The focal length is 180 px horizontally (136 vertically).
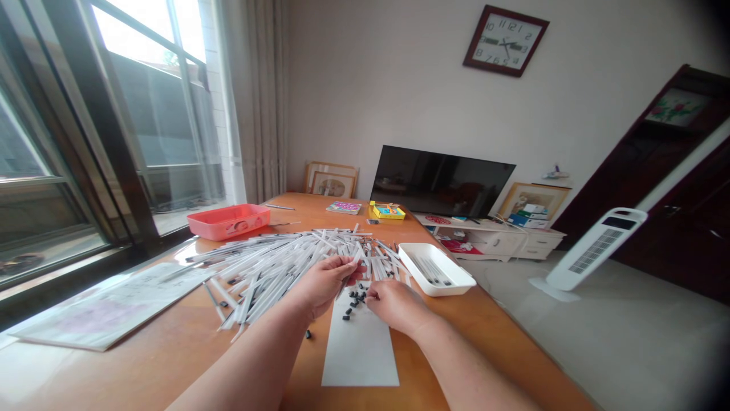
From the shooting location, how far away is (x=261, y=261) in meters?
0.44

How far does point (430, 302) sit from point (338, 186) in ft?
5.32

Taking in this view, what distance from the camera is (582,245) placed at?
1566 mm

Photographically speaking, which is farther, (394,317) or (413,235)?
(413,235)

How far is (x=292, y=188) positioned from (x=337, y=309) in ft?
5.49

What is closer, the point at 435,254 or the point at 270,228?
the point at 435,254

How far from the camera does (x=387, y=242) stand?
66.3 cm

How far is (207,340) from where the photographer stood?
0.27 meters

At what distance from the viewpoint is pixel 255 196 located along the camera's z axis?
46.95 inches

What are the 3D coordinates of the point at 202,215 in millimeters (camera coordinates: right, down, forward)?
(-534, 19, 593)

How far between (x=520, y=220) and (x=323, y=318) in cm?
262.6

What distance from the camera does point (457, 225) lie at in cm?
179.9

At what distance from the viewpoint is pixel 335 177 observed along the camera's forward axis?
1822mm

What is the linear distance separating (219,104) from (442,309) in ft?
6.24

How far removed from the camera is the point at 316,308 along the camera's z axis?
0.26 meters

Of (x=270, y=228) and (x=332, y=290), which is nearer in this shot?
(x=332, y=290)

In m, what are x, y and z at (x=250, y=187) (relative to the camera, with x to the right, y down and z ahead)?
(-0.724, -0.198, 1.137)

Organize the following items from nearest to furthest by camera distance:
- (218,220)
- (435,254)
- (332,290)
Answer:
1. (332,290)
2. (435,254)
3. (218,220)

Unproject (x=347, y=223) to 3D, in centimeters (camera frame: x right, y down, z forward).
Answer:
(-8.5, 7.3, 78.9)

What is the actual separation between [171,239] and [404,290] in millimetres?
1211

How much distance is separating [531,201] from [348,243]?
2.79 metres

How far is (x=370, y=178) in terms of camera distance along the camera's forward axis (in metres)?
1.64

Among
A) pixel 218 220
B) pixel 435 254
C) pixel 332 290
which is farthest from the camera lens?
pixel 218 220
